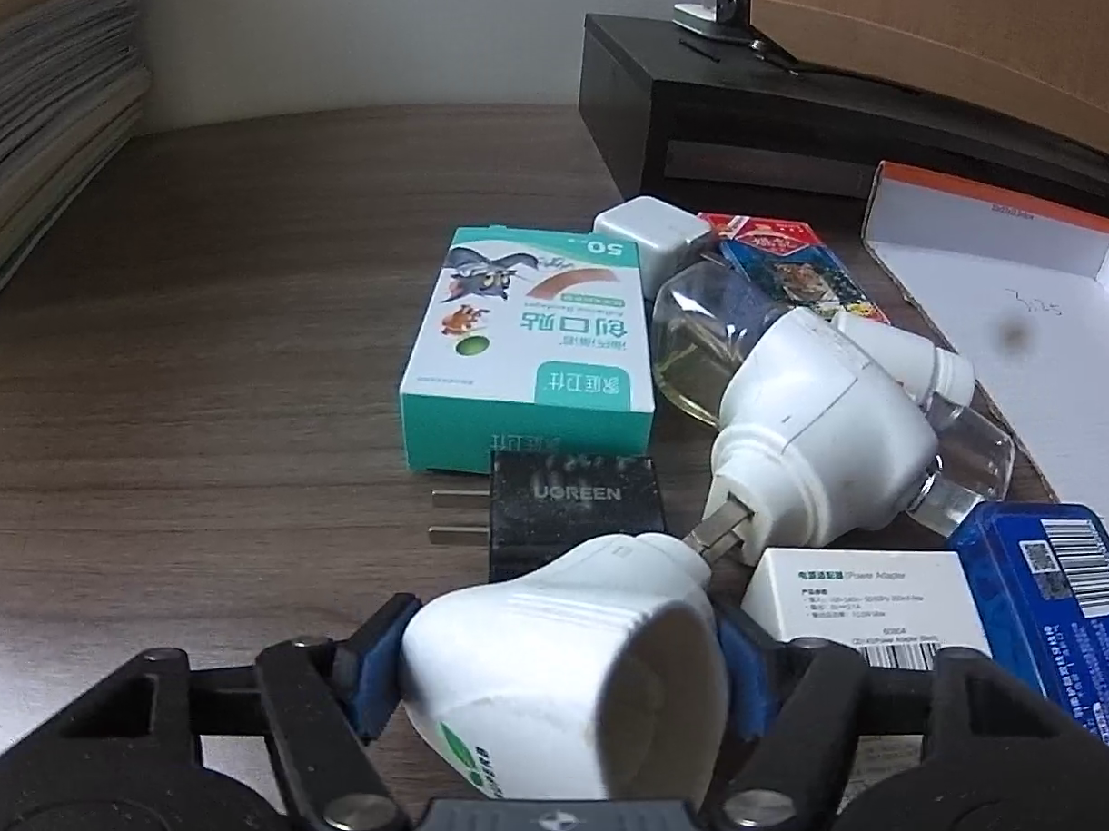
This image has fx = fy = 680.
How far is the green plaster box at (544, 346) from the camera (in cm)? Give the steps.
Real size ≈ 7.0 cm
Endpoints: (412, 353), (647, 341)
Apparent size = √((647 − 412)² + (353 − 341)²) = 235 px
Distance from the camera = focal length × real size / apparent size = 680 × 7.0 / 235 = 20.3 cm
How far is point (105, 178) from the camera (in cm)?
36.0
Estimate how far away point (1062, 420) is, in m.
0.245
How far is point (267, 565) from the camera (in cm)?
17.2
